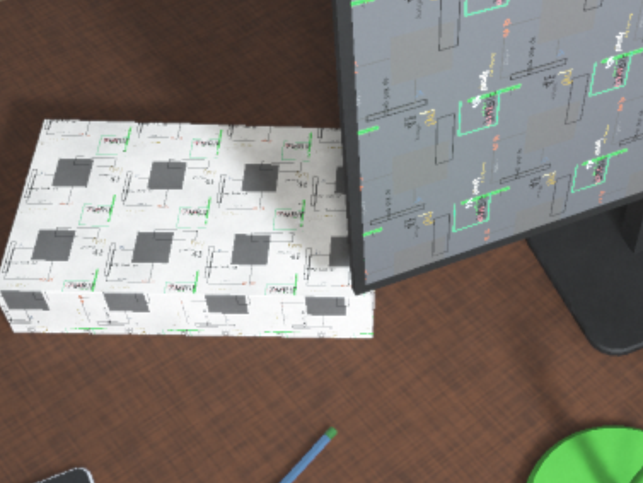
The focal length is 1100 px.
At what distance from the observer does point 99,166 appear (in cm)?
102.5

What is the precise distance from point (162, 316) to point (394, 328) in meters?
0.196

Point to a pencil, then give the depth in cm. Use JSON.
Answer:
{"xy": [297, 470], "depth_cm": 87.9}

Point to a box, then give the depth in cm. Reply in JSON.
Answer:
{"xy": [183, 232], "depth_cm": 97.1}

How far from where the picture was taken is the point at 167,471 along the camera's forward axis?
89.5 cm

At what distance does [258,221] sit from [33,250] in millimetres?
185

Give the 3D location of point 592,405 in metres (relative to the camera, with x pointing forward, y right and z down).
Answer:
(0.905, 0.228, 0.138)

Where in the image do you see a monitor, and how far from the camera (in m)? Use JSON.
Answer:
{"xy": [637, 69], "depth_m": 0.780}

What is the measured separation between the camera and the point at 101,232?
97.6 cm

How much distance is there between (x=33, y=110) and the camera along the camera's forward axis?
1.159 metres

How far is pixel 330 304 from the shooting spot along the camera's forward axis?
92.7 centimetres

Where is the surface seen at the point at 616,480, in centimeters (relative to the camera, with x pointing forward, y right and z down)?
(84.0, 23.2, 18.9)

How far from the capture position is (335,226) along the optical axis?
0.967 meters

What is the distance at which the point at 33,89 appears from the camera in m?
1.178

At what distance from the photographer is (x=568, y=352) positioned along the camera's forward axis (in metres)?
0.940
